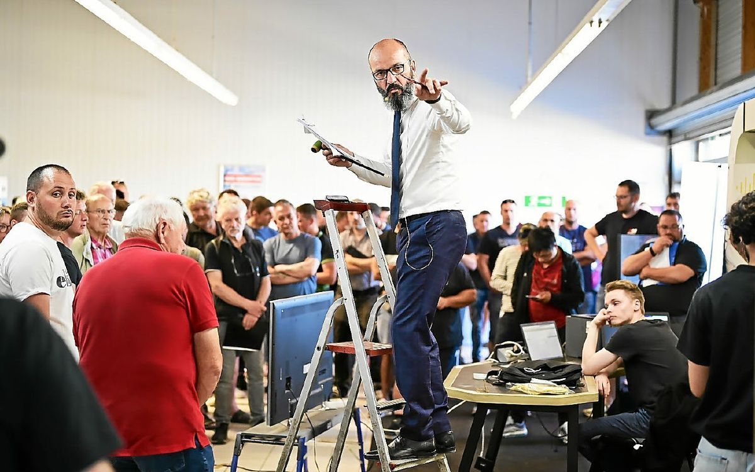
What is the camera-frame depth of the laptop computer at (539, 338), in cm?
460.5
